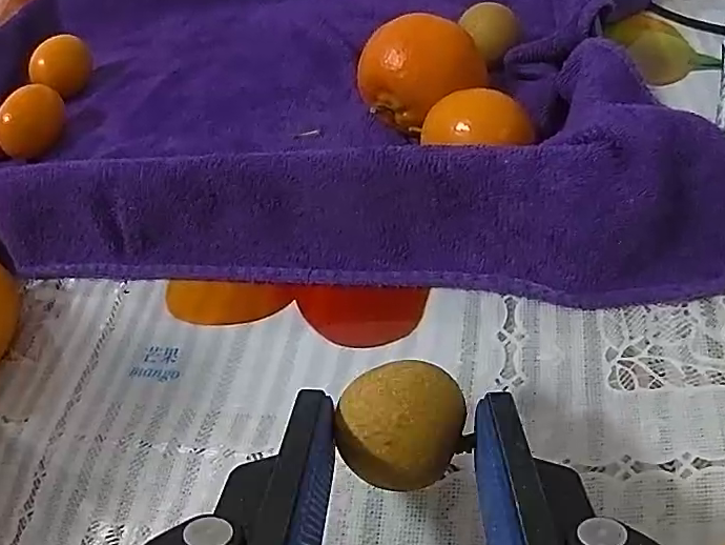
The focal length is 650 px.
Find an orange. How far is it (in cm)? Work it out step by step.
Pixel: (418, 59)
Endpoints: (365, 103), (466, 32)
Size in pixels = √((466 − 365)² + (103 − 32)²) = 123 px
Physical size ≈ 4.1 cm
Distance = focal length × physical size / size in pixels = 650 × 4.1 / 123 = 21.7 cm
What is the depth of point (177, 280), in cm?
19.9
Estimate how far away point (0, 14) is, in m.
0.401
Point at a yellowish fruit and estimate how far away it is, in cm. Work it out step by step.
Pixel: (400, 415)
Endpoints: (400, 361), (400, 490)
Size in pixels = 490 − 361 = 129 px
Physical size ≈ 2.4 cm
Distance = focal length × physical size / size in pixels = 650 × 2.4 / 129 = 12.1 cm
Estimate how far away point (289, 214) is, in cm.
17.7
